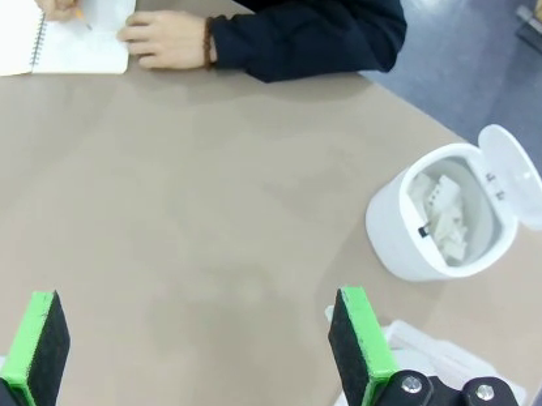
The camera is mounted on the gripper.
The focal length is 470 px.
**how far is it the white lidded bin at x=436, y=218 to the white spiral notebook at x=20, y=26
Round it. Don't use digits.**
sixty-five centimetres

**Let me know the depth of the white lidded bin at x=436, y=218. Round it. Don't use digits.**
fifty-five centimetres

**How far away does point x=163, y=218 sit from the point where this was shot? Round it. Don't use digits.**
fifty-eight centimetres

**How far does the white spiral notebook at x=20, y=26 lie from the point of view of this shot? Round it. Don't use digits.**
sixty-two centimetres

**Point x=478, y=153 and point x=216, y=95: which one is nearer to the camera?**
point x=478, y=153

